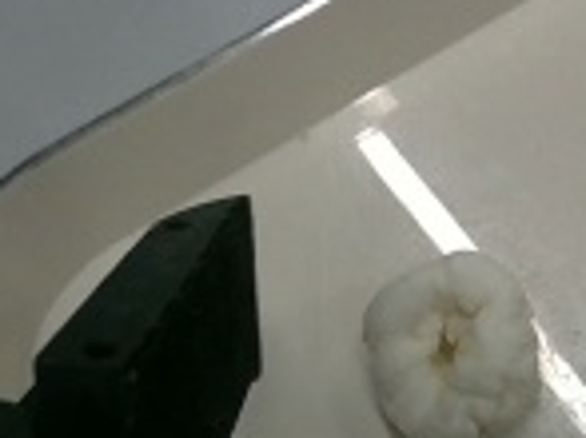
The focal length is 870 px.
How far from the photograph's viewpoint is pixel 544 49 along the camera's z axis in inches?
5.36

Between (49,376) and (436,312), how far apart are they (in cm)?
5.4

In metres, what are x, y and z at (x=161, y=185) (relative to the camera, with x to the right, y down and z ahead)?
(-0.019, -0.005, 0.135)

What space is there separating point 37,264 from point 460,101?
0.221 ft

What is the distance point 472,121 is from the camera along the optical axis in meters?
0.133

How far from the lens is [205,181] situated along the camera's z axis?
138 mm

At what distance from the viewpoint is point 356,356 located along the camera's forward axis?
12.0 centimetres

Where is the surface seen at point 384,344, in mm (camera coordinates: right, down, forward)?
(12, 16, 110)

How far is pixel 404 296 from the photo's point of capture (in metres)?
0.110

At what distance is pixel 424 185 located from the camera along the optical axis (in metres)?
0.130

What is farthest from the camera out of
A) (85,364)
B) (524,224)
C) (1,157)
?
(1,157)

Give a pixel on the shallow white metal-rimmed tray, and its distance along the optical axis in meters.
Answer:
(197, 117), 0.131 meters

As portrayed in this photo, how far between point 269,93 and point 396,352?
4.7 cm

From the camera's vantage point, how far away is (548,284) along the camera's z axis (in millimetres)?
118

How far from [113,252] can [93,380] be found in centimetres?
7.1

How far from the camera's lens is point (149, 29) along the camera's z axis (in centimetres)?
16.0

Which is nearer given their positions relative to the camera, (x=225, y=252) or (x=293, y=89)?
(x=225, y=252)

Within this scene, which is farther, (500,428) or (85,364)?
(500,428)
